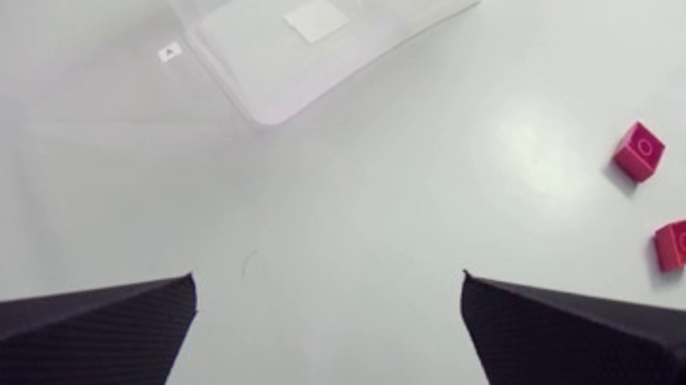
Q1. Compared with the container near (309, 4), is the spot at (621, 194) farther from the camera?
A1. No

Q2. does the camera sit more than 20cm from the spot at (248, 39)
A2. Yes

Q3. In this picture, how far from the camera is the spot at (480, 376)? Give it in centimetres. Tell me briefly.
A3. Somewhere near 23.4cm.

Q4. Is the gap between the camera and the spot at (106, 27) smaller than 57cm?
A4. Yes

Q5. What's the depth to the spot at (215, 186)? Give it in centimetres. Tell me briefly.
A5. Roughly 28.1cm.

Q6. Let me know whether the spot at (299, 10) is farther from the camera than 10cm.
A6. Yes

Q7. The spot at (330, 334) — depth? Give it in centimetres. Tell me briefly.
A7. Approximately 24.6cm.

